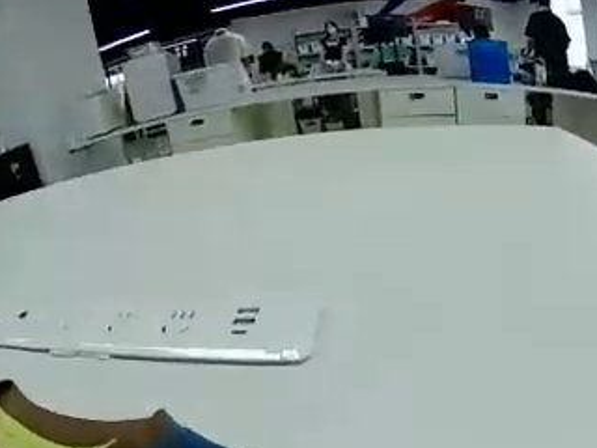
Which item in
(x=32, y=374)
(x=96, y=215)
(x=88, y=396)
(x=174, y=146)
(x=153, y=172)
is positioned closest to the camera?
(x=88, y=396)

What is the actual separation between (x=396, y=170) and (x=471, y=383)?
0.338m

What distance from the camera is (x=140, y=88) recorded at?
199.7cm

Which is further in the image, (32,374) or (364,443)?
(32,374)

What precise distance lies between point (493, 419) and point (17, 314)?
35.4 cm

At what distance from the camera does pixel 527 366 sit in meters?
0.158

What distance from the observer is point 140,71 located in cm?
196.5

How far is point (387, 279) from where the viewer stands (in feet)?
0.817

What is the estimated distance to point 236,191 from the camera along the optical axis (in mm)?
475

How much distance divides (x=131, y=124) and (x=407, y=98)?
61.04 inches

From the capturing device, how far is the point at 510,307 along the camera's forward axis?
0.202 meters

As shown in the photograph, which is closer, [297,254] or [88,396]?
[88,396]

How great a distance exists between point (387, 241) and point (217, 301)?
0.135 meters

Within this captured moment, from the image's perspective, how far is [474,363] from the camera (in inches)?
6.60

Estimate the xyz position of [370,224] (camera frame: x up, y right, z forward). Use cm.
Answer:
(0.0, 6.1, 32.8)

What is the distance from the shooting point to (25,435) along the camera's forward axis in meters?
0.140

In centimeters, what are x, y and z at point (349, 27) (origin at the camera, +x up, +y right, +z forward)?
(289.2, 80.7, 521.3)
